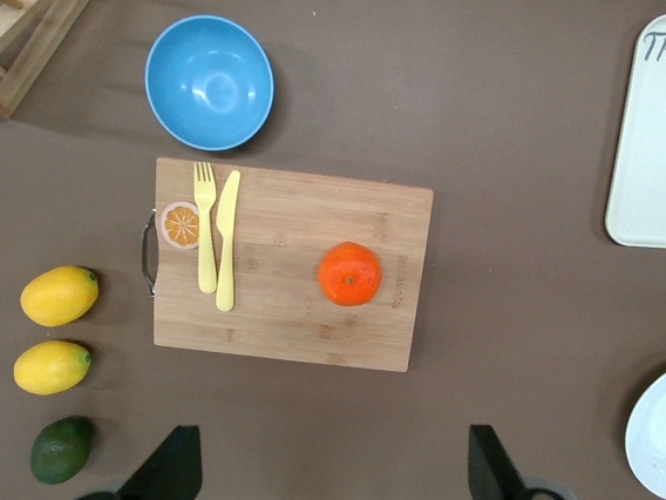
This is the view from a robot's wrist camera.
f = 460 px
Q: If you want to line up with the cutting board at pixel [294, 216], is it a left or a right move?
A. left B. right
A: A. left
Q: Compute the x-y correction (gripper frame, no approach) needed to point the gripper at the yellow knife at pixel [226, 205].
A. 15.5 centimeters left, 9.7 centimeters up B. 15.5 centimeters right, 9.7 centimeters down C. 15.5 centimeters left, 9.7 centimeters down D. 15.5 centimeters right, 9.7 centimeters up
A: A. 15.5 centimeters left, 9.7 centimeters up
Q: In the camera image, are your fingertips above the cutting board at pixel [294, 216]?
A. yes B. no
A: B. no
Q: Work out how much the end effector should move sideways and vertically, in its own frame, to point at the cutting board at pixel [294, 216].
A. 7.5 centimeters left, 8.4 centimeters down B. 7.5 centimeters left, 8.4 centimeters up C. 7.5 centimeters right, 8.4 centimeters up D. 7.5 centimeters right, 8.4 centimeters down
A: B. 7.5 centimeters left, 8.4 centimeters up
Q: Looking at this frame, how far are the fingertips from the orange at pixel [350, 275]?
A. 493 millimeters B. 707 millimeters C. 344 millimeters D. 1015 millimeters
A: C. 344 millimeters
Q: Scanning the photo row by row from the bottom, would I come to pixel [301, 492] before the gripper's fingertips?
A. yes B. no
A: A. yes
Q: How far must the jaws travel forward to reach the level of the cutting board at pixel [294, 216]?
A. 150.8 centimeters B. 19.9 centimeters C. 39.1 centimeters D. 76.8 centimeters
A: C. 39.1 centimeters
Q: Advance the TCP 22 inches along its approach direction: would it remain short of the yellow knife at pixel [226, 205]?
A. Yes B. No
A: B. No
